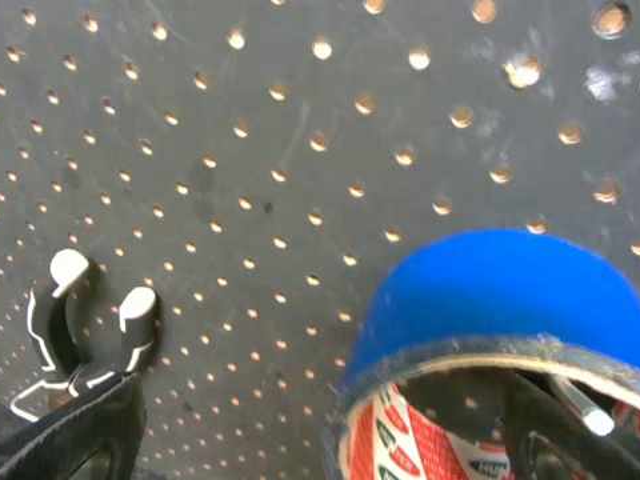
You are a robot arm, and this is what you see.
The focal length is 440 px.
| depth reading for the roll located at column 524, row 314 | 99 mm |
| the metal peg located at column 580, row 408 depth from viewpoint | 79 mm |
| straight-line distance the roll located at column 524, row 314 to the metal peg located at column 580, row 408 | 24 mm |
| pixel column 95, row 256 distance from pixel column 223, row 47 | 125 mm |
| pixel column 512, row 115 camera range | 117 mm |
